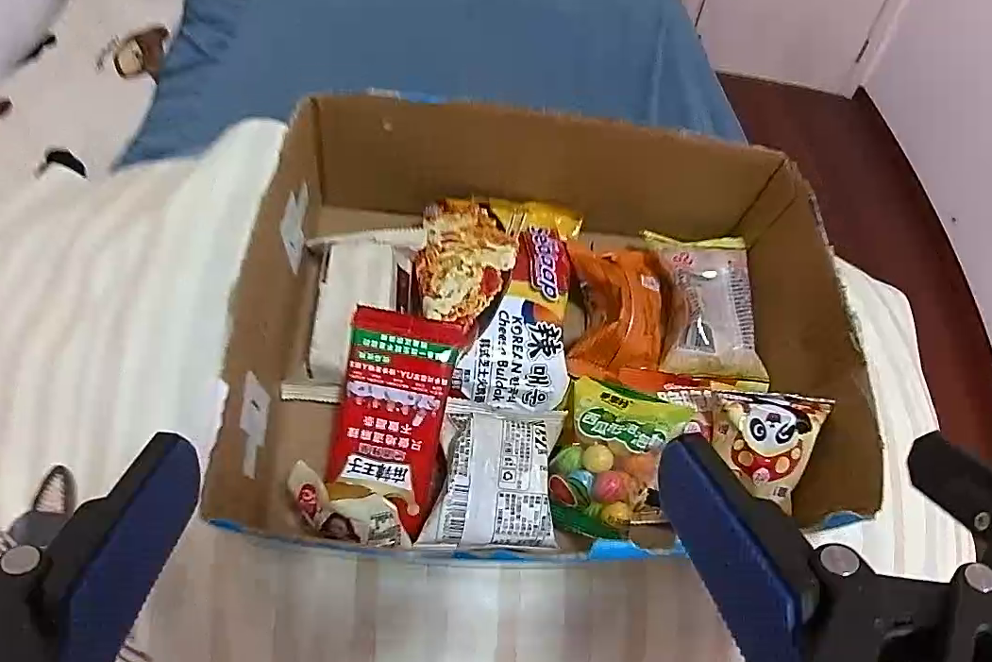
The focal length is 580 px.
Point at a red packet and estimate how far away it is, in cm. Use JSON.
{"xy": [386, 447], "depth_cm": 29.2}
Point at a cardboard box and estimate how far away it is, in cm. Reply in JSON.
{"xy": [361, 161], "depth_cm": 36.9}
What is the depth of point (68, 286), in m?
0.359
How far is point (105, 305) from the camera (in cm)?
34.9
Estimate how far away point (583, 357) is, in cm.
33.2
